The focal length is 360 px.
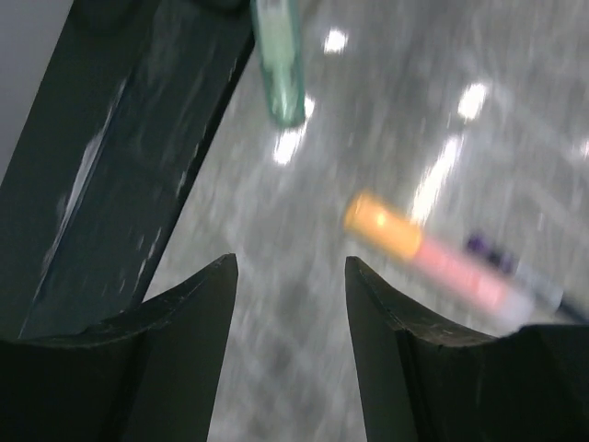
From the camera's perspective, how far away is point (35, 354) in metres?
0.043

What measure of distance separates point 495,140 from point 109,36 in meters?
0.255

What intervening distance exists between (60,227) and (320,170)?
0.179 metres

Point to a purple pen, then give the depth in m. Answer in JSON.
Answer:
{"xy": [538, 281], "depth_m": 0.211}

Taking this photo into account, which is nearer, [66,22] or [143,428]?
[143,428]

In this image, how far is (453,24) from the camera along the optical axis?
218 millimetres

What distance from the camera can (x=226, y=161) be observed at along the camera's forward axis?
0.234 metres

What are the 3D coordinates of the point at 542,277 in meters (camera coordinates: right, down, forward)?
(0.144, 0.035, 0.213)

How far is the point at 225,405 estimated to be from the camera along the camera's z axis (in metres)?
0.235

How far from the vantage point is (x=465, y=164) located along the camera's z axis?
218 mm

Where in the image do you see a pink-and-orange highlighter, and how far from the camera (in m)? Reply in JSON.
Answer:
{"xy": [433, 253], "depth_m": 0.207}

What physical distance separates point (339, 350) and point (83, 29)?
0.881ft

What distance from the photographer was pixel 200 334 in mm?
99

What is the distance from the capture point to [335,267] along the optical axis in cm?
22.7

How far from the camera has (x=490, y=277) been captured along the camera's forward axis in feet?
0.675

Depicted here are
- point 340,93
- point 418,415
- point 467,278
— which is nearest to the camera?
point 418,415

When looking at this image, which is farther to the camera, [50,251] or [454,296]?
[50,251]

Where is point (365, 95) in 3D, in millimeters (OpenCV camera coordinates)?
(40, -77, 224)

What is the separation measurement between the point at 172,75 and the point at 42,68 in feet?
0.307
